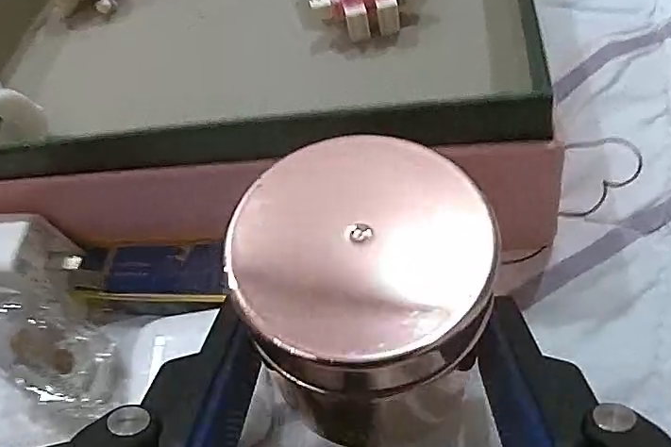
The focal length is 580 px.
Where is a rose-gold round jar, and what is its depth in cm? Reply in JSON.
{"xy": [364, 249], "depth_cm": 9.3}
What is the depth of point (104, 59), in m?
0.26
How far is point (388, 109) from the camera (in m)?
0.12
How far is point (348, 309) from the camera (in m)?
0.09
